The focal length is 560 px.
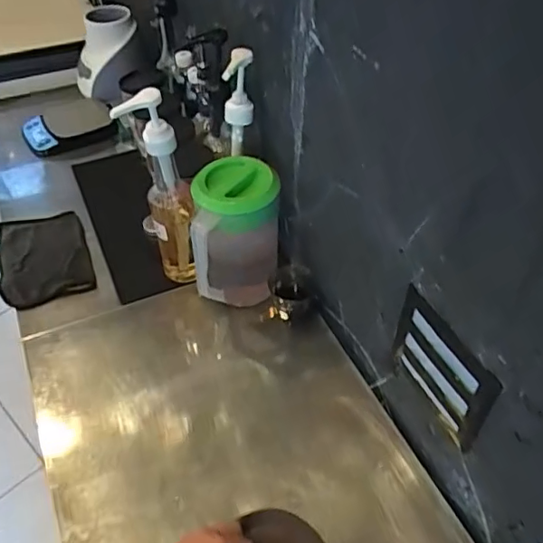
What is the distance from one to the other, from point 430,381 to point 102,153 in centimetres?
94.8

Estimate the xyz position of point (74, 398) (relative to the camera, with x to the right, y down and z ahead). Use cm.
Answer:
(-29.9, 19.3, 84.9)

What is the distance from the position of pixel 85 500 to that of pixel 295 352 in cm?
36.8

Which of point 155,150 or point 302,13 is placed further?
point 155,150

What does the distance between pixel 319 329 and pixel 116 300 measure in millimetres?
347

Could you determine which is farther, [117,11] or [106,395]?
[117,11]

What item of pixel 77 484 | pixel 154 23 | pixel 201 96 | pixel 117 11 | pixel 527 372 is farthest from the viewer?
pixel 117 11

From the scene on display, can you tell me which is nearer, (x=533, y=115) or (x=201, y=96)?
(x=533, y=115)

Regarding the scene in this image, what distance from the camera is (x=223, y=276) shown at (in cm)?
86.6

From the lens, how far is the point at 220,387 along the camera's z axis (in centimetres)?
85.9

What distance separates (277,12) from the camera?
0.732 meters

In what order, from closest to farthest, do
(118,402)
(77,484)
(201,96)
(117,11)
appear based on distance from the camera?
(77,484) → (118,402) → (201,96) → (117,11)

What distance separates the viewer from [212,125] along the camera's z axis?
3.165 feet

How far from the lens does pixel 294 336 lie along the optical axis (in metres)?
0.898

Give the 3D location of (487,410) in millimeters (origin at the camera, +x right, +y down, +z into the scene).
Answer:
(222, 143, 575)

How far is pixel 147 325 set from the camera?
0.912m

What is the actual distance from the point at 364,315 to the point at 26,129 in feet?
3.174

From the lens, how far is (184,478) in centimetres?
76.7

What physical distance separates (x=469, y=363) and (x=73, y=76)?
136.7 cm

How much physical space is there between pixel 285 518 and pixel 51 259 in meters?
0.615

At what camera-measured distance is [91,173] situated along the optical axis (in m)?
1.240

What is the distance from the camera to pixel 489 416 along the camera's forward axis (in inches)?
22.58

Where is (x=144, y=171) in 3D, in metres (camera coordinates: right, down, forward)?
(-0.279, -0.220, 1.228)
